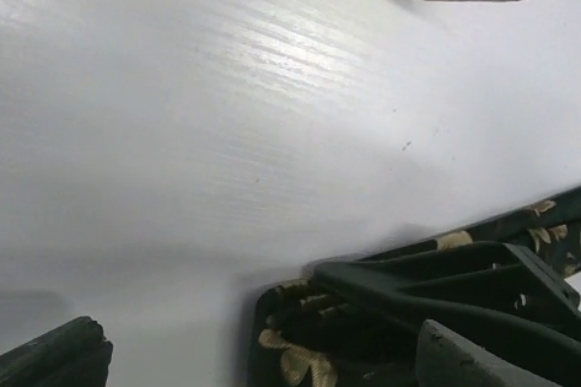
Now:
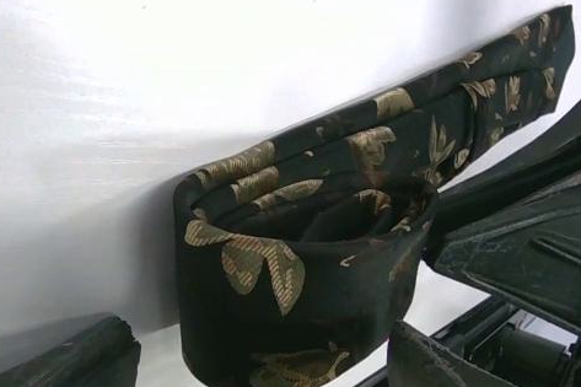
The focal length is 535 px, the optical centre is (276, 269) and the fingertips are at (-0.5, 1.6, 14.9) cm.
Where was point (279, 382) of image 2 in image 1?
out of view
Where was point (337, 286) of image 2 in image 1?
out of view
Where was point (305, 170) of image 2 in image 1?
[361, 293]
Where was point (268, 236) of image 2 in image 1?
[316, 348]
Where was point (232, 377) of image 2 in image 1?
out of view
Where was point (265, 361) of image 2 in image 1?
out of view
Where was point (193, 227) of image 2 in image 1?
[264, 335]
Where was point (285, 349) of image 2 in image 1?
out of view
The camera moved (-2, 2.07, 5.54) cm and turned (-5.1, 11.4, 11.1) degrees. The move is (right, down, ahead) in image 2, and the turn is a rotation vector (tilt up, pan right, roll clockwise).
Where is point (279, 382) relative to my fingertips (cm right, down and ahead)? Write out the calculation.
Match in image 1: out of view, so can't triangulate
Depth by eye ≈ 14.2 cm
Right of the camera = (x - centre x) × depth / focal length = (279 - 276) × 14.2 / 535 = 0.1 cm
Down from the camera = (y - centre y) × depth / focal length = (382 - 269) × 14.2 / 535 = 3.0 cm
From the fingertips = (right, down, depth) - fingertips = (0.1, 3.0, 14.2) - (-0.5, 1.6, 14.9) = (0.6, 1.4, -0.7) cm
If I closed now, would that point be between the fingertips? yes
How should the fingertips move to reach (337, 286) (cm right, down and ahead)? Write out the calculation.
Match in image 1: out of view, so can't triangulate
Depth by eye ≈ 13.3 cm
Right of the camera = (x - centre x) × depth / focal length = (337 - 276) × 13.3 / 535 = 1.5 cm
Down from the camera = (y - centre y) × depth / focal length = (286 - 269) × 13.3 / 535 = 0.4 cm
From the fingertips = (right, down, depth) - fingertips = (1.5, 0.4, 13.3) - (-0.5, 1.6, 14.9) = (2.0, -1.2, -1.6) cm
If I closed now, would that point be between the fingertips? no
